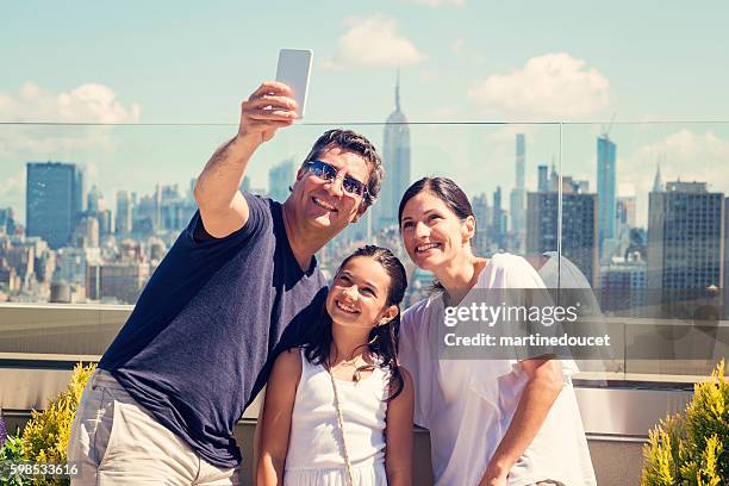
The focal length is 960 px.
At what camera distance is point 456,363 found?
3.05m

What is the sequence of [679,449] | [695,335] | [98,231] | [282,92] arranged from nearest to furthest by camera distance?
1. [282,92]
2. [679,449]
3. [695,335]
4. [98,231]

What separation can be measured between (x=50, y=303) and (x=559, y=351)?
10.7 ft

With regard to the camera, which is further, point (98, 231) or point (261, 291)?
point (98, 231)

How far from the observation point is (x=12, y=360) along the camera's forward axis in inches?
179

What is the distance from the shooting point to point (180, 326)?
2.84m

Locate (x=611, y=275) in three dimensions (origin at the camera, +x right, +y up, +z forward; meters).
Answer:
(1.24, -0.16, 4.84)

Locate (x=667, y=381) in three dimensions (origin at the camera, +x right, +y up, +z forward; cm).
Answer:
(133, -61, 421)

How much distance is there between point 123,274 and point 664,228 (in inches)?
122

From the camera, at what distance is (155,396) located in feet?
9.21

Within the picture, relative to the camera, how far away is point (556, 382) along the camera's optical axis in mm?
2930

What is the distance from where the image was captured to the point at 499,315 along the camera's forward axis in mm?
3008

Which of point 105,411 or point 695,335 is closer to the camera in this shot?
point 105,411

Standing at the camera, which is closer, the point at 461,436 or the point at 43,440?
the point at 461,436

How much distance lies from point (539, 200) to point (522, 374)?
7.46ft

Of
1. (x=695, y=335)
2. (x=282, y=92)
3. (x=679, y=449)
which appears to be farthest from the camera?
(x=695, y=335)

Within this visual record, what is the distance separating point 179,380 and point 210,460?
268 millimetres

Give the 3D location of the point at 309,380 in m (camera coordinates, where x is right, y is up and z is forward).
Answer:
(-0.17, -0.43, 2.99)

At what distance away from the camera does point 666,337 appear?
450 cm

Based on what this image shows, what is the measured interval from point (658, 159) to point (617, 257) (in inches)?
21.4

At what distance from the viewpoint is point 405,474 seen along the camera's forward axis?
2.99m

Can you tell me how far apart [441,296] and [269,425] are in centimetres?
70

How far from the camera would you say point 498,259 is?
3.00 m
